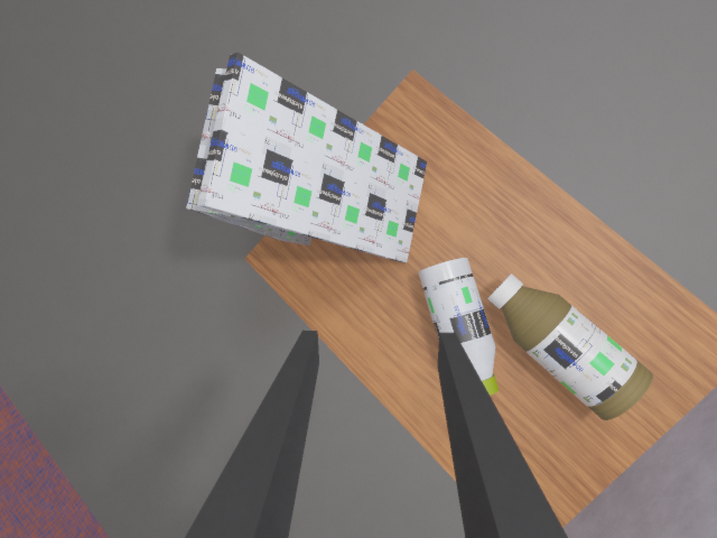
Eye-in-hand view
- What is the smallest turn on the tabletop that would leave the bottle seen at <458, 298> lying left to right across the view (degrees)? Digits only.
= 74
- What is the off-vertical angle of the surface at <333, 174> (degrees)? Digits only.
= 30
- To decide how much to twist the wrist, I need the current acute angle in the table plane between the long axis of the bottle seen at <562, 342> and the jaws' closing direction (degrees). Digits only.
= 42
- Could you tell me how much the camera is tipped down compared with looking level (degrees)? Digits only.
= 76
